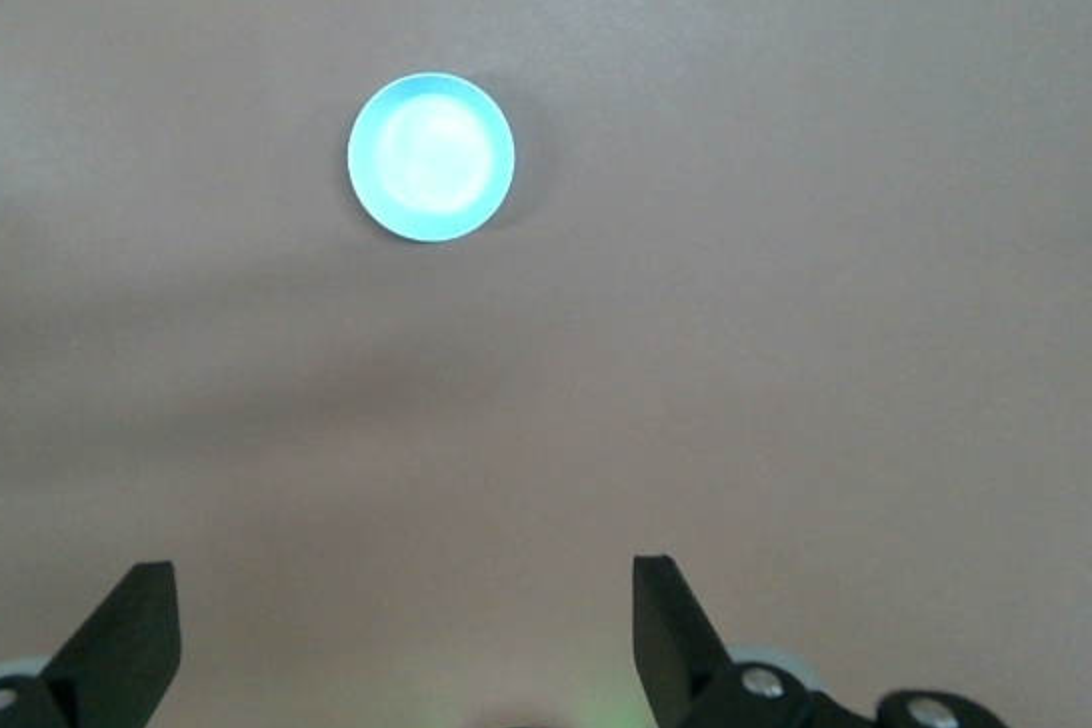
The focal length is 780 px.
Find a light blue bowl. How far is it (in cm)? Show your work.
Location: (433, 145)
Edge pixels: (431, 73), (431, 241)
Apparent span = 241 - 73 = 168 px
Real span: about 12.2 cm
Distance = focal length * real span / apparent span = 780 * 12.2 / 168 = 56.6 cm
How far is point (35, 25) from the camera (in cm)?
58.5
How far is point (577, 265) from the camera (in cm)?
61.2
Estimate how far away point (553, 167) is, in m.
0.60
